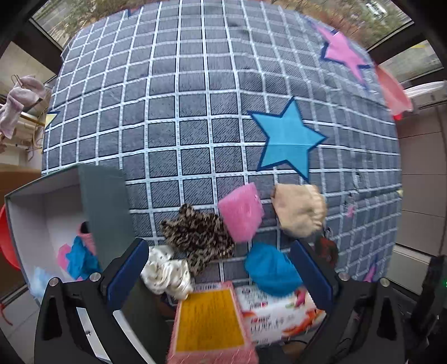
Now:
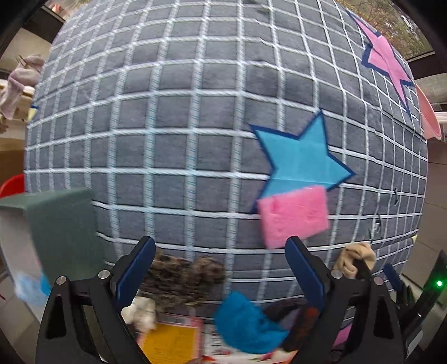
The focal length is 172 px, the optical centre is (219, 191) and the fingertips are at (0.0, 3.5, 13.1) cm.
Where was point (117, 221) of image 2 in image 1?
[151, 192]
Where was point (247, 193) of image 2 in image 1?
[252, 156]
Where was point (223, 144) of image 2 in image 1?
[231, 124]
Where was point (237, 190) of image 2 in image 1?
[245, 154]
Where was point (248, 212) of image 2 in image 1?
[256, 170]
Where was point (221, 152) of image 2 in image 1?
[230, 129]
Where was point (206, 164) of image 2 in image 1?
[221, 138]
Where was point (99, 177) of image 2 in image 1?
[133, 158]
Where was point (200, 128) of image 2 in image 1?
[213, 114]
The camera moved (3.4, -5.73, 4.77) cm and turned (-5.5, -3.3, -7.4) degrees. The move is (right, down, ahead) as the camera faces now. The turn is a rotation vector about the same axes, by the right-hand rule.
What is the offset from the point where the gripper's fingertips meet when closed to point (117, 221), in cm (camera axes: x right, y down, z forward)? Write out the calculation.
Match in image 1: (151, 192)
Lens distortion: too large to triangulate
Depth ≈ 15.4 cm
Right of the camera ≈ -10.5 cm
Down from the camera ≈ 3.1 cm
From the fingertips = (right, down, depth) - fingertips = (-10.5, 3.1, 15.4) - (0.0, 3.5, 13.1) = (-10.5, -0.4, 2.3) cm
Is that point where the fingertips would close? no
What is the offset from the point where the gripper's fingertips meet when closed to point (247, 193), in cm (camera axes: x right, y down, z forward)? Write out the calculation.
Match in image 1: (252, 156)
Lens distortion: small
Corrected for the turn = (252, 156) rotated by (5.5, 3.3, 7.4) degrees = (269, 143)
Shift in y = 143 - 193 = -50 px
Pixels from centre = 143 - 191 = -48 px
Depth = (focal length × move down - pixels from centre × move ahead) / shift = (172 × (-5.73) - (-48) × 4.77) / (-50) = (-985.56 - (-228.96)) / (-50) = -756.6 / (-50) = 15.1 cm
Right of the camera = (x - centre x) × depth / focal length = (247 - 219) × 15.1 / 172 = 2.5 cm
Down from the camera = (y - centre y) × depth / focal length = (193 - 191) × 15.1 / 172 = 0.2 cm
From the fingertips = (right, down, depth) - fingertips = (2.5, 0.2, 15.1) - (0.0, 3.5, 13.1) = (2.5, -3.3, 2.0) cm
Is that point where the fingertips would close? no
